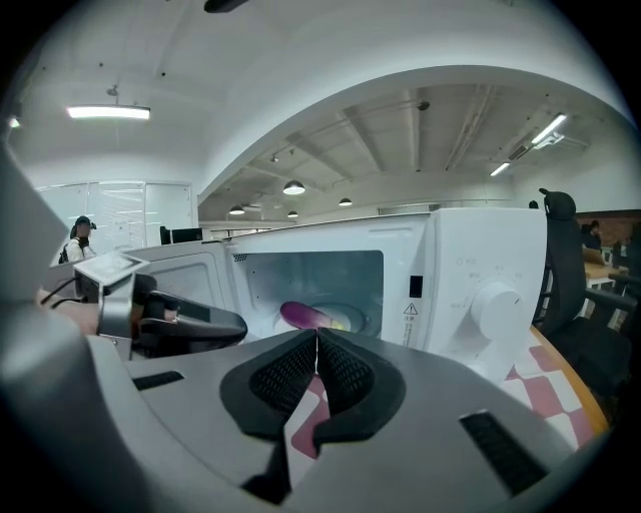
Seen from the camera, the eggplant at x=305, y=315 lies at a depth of 28.5 cm.
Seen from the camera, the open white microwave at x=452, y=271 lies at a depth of 8.8 cm.
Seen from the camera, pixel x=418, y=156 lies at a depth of 355.2 cm.
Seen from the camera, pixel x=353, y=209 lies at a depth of 577.6 cm.
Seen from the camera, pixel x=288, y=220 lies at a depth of 685.9 cm.
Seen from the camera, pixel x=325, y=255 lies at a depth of 46.3 cm.
